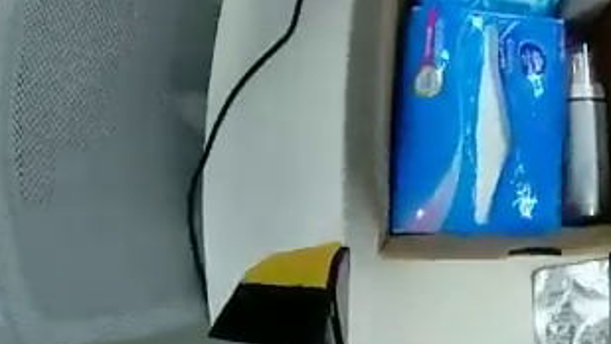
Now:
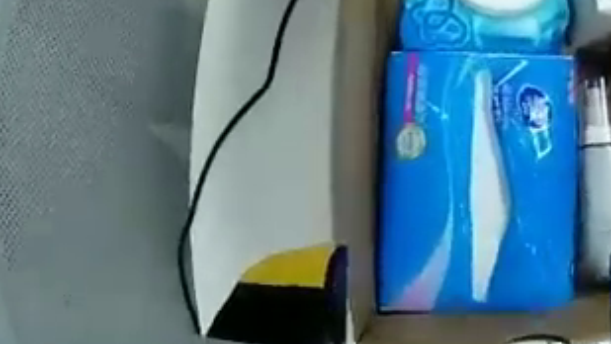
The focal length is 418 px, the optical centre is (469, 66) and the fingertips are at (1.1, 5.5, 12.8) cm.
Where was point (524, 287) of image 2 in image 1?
[519, 214]
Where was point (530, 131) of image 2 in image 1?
[529, 78]
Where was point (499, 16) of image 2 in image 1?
out of view
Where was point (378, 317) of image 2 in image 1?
[392, 236]
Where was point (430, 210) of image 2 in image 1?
[441, 142]
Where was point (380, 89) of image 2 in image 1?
[400, 37]
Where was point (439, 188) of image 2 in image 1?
[451, 122]
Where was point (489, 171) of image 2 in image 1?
[492, 109]
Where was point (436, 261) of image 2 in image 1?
[444, 187]
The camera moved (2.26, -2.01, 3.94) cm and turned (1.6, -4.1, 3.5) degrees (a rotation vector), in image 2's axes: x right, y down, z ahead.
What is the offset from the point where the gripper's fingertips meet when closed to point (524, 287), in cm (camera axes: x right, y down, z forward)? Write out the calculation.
Same point in image 1: (519, 214)
Lens distortion: too large to triangulate
Estimated depth ≈ 18.0 cm
Right of the camera ≈ 2.7 cm
Down from the camera ≈ 10.7 cm
From the fingertips = (right, down, depth) − fingertips = (2.7, 10.7, 18.0) − (1.1, 5.5, 12.8) = (1.6, 5.2, 5.2) cm
If I closed now, would that point be between the fingertips? no
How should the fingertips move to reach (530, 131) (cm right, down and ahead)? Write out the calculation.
Same point in image 1: (529, 78)
Lens distortion: small
With the camera's turn undone = (529, 78) rotated by (-1.6, 4.1, -3.5) degrees = (561, 85)
Disparity in y = 85 − 131 = -46 px
Pixels from centre = 85 − 66 = 19 px
Depth = (focal length × move down − pixels from centre × move ahead) ÷ disparity = (418 × (-2.01) − 19 × 3.94) ÷ (-46) = (-840.18 − 74.86) ÷ (-46) = -915.04 ÷ (-46) = 19.9 cm
Right of the camera = (x − centre x) × depth ÷ focal length = (530 − 469) × 19.9 ÷ 418 = 2.9 cm
Down from the camera = (y − centre y) × depth ÷ focal length = (131 − 66) × 19.9 ÷ 418 = 3.1 cm
From the fingertips = (right, down, depth) − fingertips = (2.9, 3.1, 19.9) − (1.1, 5.5, 12.8) = (1.8, -2.4, 7.1) cm
If I closed now, would that point be between the fingertips? no
